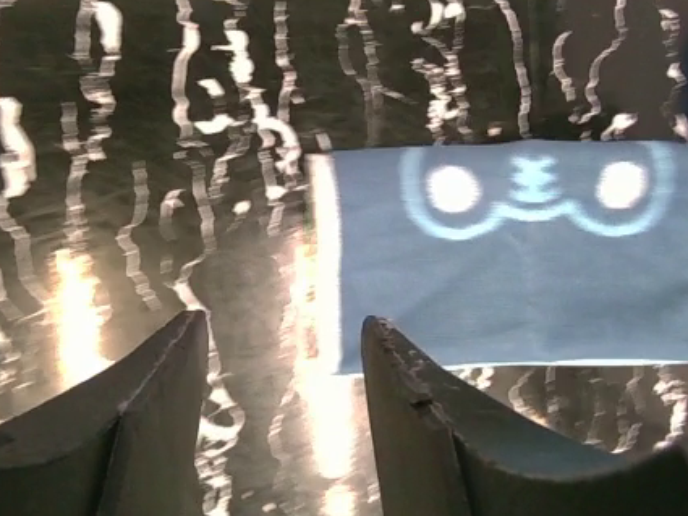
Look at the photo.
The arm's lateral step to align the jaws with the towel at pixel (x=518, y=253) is thirteen centimetres to the right.
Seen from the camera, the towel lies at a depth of thirty-six centimetres.
